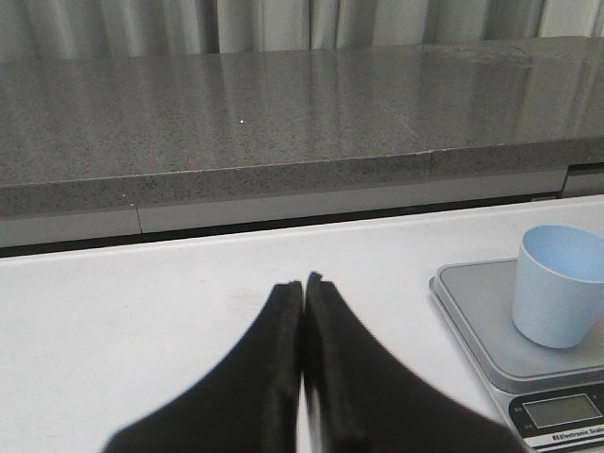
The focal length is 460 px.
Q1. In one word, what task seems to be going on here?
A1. Weighing

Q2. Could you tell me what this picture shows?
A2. A light blue cup sits on a grey digital scale at the right of a white surface, with a dark speckled slab behind it and the gripper's dark fingers at the bottom.

Q3. how far away is the scale at (472, 316) from the camera in this shot
In mm, please. Reply in plain English.
A3. 426 mm from the camera.

Q4. I'd like to know which is nearer the camera: the spot at pixel (232, 314) or the spot at pixel (389, 257). Reply in plain English.
A4. The nearer one is the spot at pixel (232, 314).

Q5. What distance separates the scale at (472, 316) from the spot at pixel (497, 59), in mm? Reply in plain English.
A5. Somewhere around 782 mm.

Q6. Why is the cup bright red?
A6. It isn't red; it's light blue.

